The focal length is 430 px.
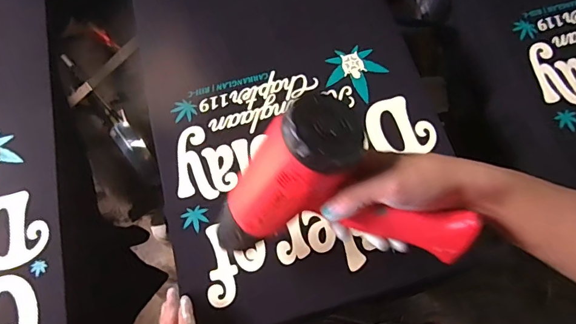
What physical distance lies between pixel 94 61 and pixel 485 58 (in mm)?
1247

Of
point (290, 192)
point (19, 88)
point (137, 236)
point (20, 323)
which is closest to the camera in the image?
point (290, 192)

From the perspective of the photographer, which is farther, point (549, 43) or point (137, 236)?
point (137, 236)

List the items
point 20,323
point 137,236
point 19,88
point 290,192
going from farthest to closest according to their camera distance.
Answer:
point 137,236 → point 19,88 → point 20,323 → point 290,192

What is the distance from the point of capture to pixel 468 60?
767mm

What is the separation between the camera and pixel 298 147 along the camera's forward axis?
1.032 ft

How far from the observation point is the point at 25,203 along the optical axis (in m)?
0.595

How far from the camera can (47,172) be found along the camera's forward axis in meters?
0.606

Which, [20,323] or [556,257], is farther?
[20,323]

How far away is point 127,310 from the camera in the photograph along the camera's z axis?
70.1 centimetres

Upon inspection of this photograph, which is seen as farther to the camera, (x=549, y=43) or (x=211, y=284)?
(x=549, y=43)

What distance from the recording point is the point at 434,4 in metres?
1.316

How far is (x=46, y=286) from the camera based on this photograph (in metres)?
0.556

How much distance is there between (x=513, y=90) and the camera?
0.650 meters

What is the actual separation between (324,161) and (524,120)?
18.59 inches

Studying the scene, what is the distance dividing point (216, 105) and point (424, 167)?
0.375 metres

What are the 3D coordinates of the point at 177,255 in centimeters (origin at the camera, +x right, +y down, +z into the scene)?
(-14.3, 12.0, 56.1)

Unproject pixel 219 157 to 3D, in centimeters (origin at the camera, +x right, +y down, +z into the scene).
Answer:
(-9.6, -0.7, 60.3)

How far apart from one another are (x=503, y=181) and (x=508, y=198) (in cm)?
1.6

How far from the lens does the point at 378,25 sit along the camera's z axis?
0.676 meters

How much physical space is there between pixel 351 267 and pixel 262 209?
0.221m

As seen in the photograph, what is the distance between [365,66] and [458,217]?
357 millimetres

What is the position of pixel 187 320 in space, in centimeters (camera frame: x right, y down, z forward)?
(-11.1, 17.3, 48.0)
